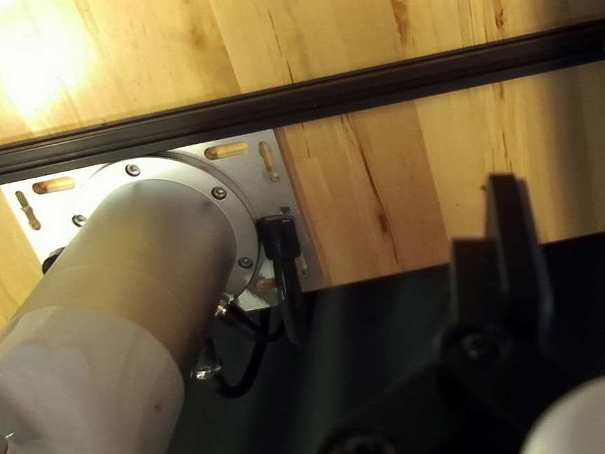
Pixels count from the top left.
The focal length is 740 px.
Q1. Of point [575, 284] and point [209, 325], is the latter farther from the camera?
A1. No

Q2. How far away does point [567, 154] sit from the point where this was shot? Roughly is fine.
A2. It's about 48 centimeters away.

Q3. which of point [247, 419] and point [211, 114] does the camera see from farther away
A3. The farther one is point [247, 419].

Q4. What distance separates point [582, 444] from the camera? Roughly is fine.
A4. The depth is 7 centimeters.

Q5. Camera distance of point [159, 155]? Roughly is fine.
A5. About 51 centimeters.

